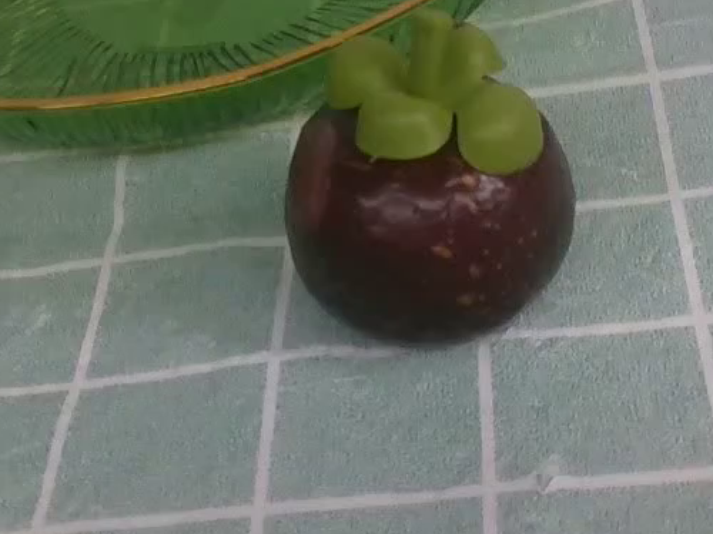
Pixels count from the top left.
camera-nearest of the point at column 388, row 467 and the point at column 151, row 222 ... the point at column 388, row 467
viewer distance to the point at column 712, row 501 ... 9.7 inches
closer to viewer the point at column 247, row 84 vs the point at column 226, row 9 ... the point at column 247, row 84
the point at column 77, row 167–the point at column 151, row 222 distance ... 1.4 inches
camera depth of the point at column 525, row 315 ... 11.4 inches
